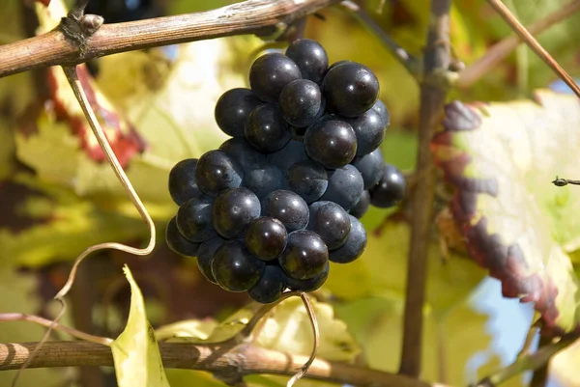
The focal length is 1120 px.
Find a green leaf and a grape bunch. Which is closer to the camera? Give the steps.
Green leaf: pixel (276, 330), depth ≈ 36.5 cm
Grape bunch: pixel (286, 176), depth ≈ 30.6 cm
Compare the depths: 30.6 < 36.5
Closer to the camera: grape bunch
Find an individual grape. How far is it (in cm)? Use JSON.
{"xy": [350, 89], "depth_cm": 29.8}
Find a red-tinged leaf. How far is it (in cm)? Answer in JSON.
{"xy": [102, 112], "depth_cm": 40.1}
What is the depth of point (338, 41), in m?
0.530
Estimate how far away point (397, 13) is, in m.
0.507
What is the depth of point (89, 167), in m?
0.415
